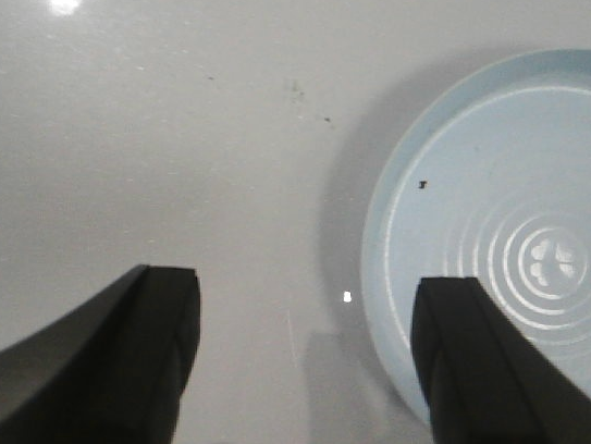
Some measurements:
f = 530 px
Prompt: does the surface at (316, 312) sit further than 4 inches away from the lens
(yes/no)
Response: Yes

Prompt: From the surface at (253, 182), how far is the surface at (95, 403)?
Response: 6.3 inches

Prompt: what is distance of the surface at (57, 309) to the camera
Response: 9.1 inches

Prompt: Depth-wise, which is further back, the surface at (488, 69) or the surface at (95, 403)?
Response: The surface at (488, 69)

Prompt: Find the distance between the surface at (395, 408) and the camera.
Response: 9.5 inches

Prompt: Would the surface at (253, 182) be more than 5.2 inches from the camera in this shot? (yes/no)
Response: Yes

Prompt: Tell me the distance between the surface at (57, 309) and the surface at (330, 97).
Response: 5.7 inches

